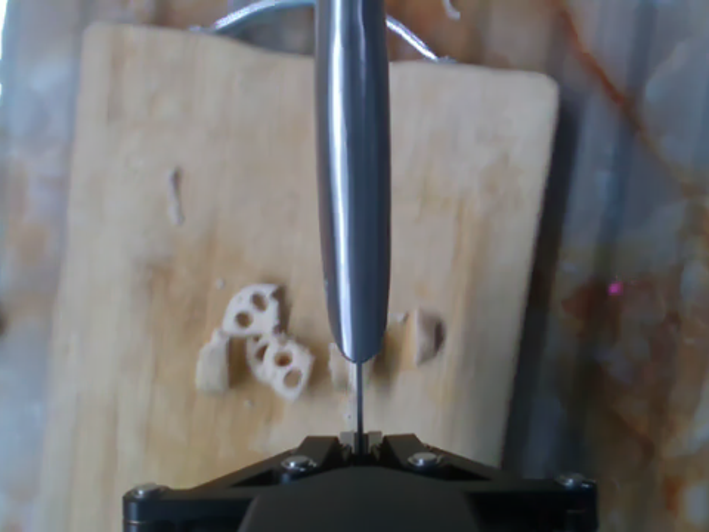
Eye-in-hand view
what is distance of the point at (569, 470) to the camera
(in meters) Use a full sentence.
The camera is separated from the point at (569, 470) by 0.341 meters.
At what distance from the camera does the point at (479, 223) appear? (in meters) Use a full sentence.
Relative to the camera, the point at (479, 223) sits at a depth of 0.308 meters.
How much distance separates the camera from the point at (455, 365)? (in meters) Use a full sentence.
Relative to the camera, the point at (455, 365) sits at a depth of 0.317 meters.
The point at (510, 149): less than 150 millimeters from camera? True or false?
False
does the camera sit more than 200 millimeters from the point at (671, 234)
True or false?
True
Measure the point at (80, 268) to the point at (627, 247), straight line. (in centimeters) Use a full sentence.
The segment joining the point at (80, 268) and the point at (627, 247) has a length of 26.4 centimeters.
